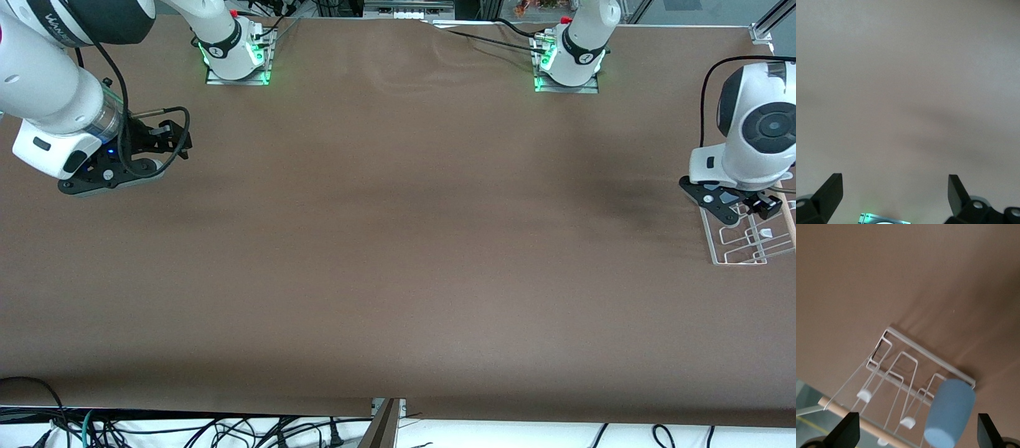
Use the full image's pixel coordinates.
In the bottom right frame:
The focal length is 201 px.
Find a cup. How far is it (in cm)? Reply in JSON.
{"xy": [950, 414], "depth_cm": 33.4}
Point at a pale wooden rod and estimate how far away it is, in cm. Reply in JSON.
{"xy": [868, 425], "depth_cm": 32.2}
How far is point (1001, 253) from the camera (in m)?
0.300
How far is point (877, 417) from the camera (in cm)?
61.0
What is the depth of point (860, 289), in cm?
38.8
